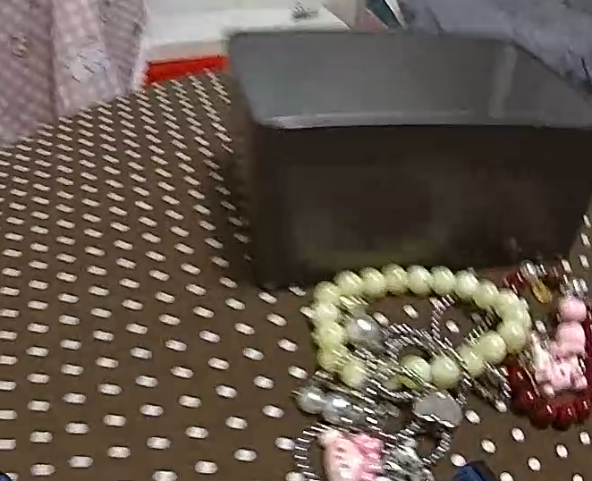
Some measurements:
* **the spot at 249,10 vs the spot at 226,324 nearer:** the spot at 226,324
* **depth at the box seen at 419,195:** 18.6 cm
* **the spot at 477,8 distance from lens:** 128.8 cm
